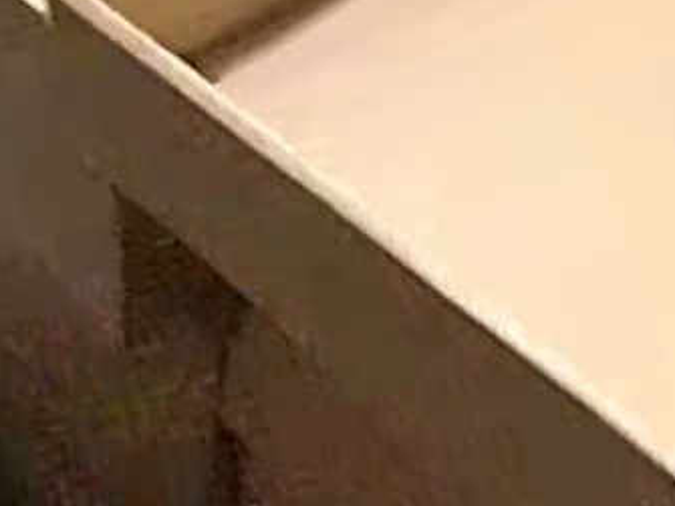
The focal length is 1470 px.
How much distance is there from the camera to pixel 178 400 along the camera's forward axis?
0.679 metres

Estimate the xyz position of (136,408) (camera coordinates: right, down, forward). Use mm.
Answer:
(-94, 72, 685)

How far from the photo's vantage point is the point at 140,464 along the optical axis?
0.705m

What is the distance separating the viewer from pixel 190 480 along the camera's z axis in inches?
27.84

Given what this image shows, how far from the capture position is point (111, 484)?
71.4 cm

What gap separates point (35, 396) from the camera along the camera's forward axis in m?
0.682

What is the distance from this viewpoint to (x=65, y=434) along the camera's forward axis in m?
0.698

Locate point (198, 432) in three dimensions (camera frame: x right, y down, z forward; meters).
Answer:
(-0.065, 0.084, 0.691)

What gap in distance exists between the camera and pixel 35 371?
672 mm

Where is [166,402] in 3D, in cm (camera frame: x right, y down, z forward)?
(-7.9, 6.9, 68.0)

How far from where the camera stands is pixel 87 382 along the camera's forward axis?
2.221 feet

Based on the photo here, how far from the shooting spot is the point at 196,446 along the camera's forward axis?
69.6 cm
